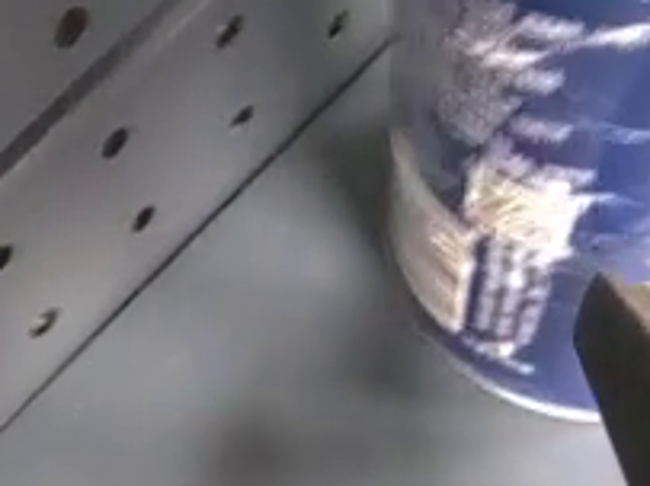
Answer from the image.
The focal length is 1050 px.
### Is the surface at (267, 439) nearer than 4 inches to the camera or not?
no

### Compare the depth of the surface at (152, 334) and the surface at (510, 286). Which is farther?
the surface at (152, 334)

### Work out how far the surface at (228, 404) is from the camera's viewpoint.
about 7.0 inches

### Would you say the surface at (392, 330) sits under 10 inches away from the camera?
yes

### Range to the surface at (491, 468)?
about 6.8 inches

